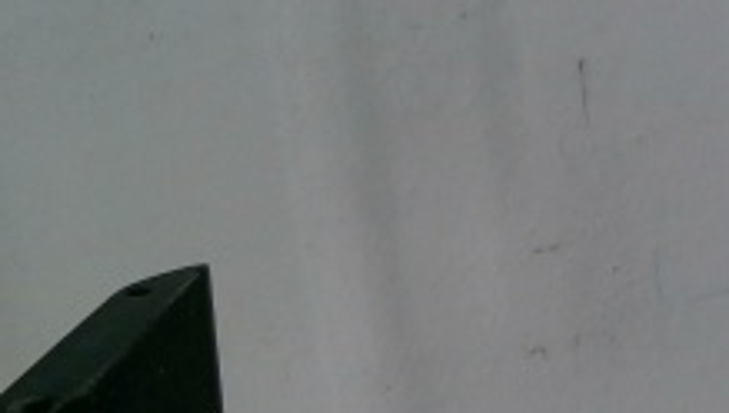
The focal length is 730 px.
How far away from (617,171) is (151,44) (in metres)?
0.113

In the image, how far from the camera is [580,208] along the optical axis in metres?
0.177

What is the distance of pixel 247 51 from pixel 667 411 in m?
0.142

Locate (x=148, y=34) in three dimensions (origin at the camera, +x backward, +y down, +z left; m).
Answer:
(-0.169, -0.038, 0.048)

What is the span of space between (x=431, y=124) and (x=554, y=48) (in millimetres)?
34

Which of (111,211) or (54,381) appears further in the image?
(111,211)

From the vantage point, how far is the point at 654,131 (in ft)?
0.568

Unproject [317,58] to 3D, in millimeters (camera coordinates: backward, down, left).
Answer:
(-170, -34, 10)

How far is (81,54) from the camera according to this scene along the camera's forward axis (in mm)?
170

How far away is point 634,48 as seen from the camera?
170 mm

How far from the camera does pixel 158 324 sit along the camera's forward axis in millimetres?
84

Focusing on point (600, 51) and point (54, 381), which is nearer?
point (54, 381)

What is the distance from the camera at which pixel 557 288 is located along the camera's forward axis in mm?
180

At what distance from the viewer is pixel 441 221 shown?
17.7 centimetres

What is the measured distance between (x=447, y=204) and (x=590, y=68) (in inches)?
1.84

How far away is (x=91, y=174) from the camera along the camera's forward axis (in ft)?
0.575

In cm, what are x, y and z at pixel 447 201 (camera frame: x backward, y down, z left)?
(-17.6, -0.1, -2.1)

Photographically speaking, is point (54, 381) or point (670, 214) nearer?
point (54, 381)

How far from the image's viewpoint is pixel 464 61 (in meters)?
0.170

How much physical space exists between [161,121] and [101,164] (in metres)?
0.018
